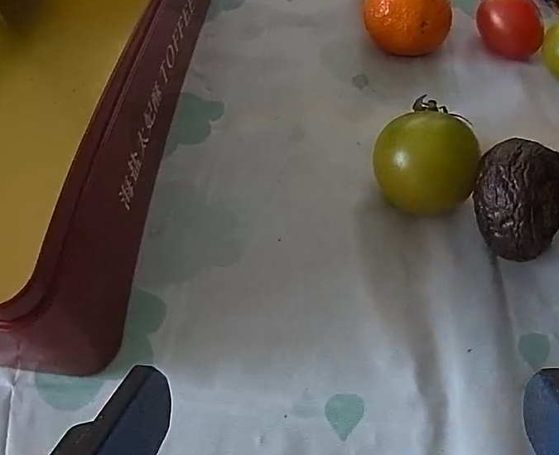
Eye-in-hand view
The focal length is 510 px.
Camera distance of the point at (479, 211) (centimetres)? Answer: 15.3 cm.
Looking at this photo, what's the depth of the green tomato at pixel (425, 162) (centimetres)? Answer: 15.8 cm.
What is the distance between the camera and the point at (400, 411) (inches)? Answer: 5.5 in.
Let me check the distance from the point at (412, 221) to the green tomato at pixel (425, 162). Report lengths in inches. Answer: 1.0 in.
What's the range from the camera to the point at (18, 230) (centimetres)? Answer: 19.1 cm.
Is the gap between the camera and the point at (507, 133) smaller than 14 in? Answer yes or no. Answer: Yes.
